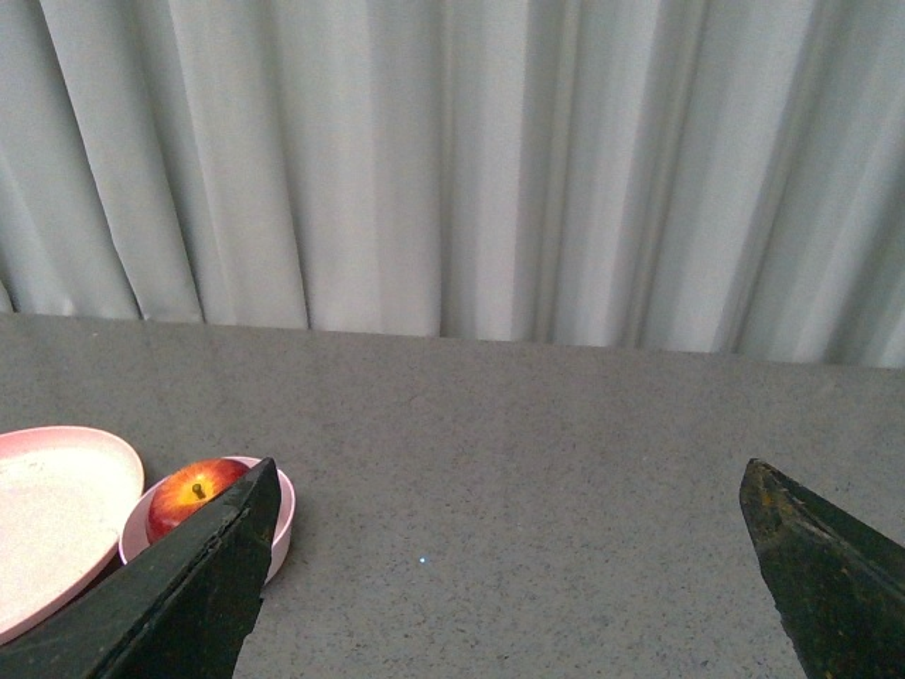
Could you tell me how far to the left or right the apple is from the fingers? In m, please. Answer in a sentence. Measured left/right from the fingertips, the apple sits 0.189 metres left.
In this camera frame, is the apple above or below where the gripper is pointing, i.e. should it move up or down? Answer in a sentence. In the camera picture, the vertical way to aim at the apple is down.
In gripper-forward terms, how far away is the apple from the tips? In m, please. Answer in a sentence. Only counting the approach direction, the apple is forward of the fingertip plane by 0.220 metres.
